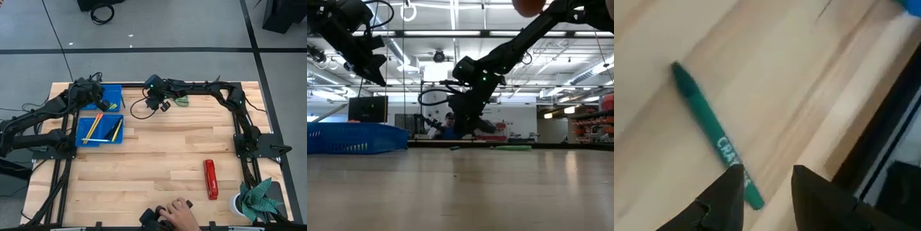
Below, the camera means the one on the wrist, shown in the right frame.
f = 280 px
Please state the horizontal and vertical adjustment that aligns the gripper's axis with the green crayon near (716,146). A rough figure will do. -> 2cm left, then 0cm up
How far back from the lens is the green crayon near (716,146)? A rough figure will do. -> 13cm
